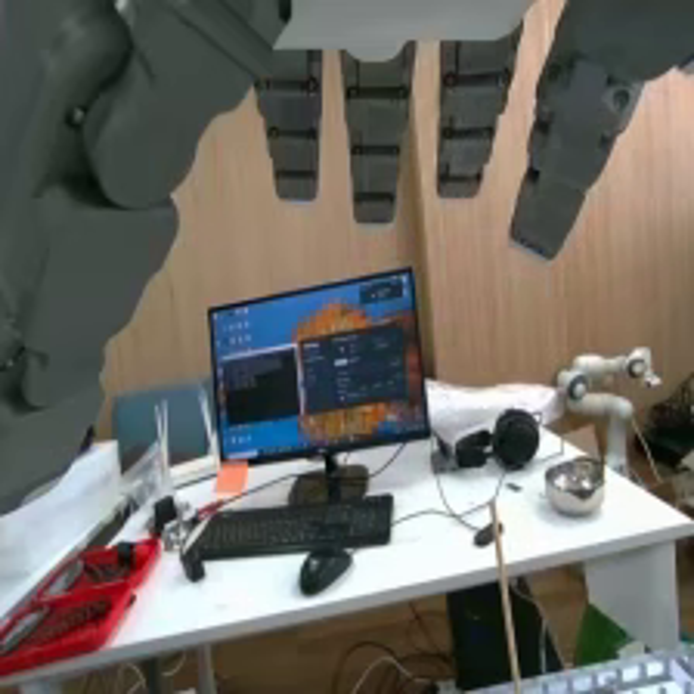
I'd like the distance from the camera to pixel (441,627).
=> ~1.798 m
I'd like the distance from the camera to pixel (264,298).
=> ~1.119 m
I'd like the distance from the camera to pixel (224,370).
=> ~1.125 m
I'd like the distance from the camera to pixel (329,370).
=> ~1.088 m
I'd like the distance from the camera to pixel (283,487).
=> ~1.162 m
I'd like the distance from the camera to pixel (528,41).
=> ~2.595 m
